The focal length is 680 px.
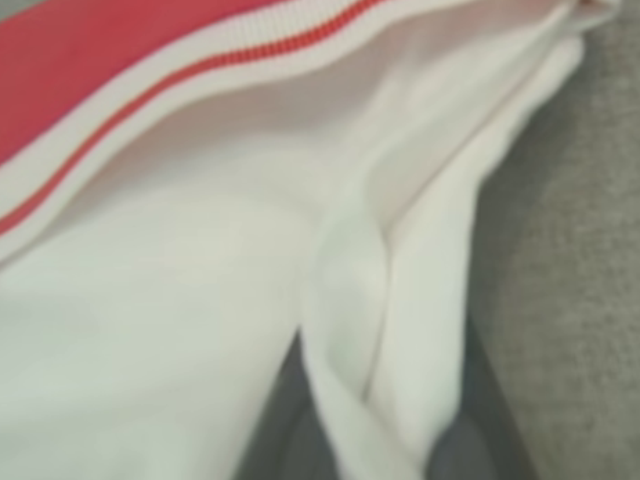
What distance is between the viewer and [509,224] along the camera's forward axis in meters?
0.093

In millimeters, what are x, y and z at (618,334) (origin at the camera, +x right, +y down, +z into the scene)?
(37, 12, 80)

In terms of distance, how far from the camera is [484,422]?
0.068 metres

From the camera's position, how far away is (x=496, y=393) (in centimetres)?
7.2

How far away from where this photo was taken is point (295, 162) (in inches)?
4.20

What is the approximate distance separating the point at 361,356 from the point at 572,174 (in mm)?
40

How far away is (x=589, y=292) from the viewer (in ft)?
0.274

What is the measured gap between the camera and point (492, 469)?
63 mm

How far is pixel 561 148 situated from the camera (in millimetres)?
95

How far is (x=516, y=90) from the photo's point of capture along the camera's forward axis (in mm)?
91

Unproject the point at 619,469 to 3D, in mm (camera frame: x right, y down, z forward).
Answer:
(34, 26, 73)

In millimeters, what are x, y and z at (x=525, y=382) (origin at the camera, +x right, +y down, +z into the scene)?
(25, 18, 82)

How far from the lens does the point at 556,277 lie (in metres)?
0.086

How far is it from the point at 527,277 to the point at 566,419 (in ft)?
0.063
